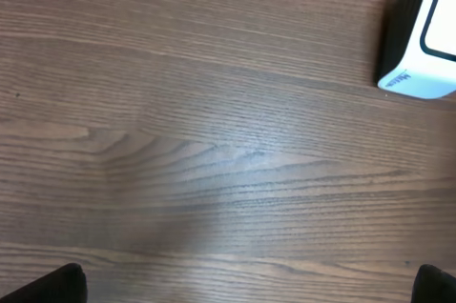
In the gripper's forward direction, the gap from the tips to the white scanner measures 11.0 inches.
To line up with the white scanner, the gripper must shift right.
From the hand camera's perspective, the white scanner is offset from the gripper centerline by 2.6 inches up.
